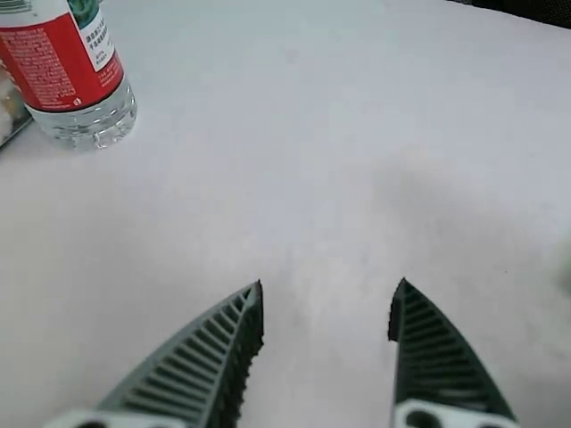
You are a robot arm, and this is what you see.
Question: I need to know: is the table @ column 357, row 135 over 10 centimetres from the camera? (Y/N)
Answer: Y

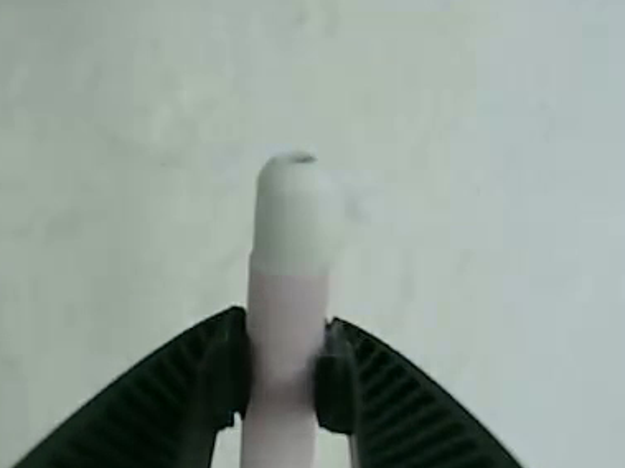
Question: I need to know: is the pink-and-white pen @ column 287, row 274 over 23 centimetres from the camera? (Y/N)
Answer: N

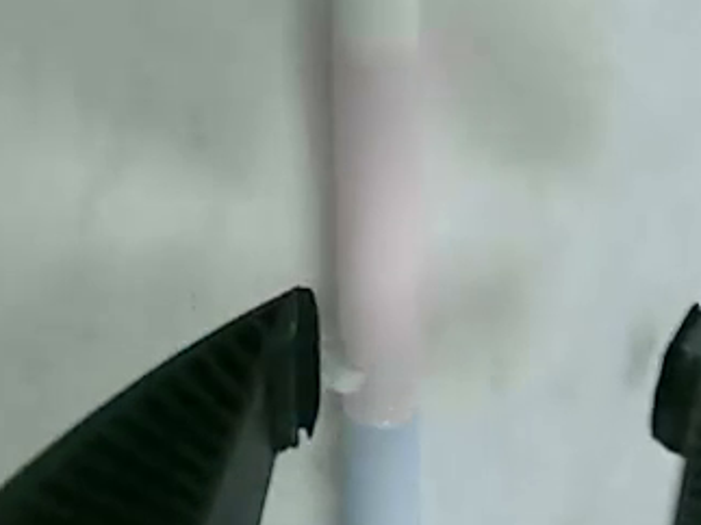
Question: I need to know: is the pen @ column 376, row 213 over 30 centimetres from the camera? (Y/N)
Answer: N

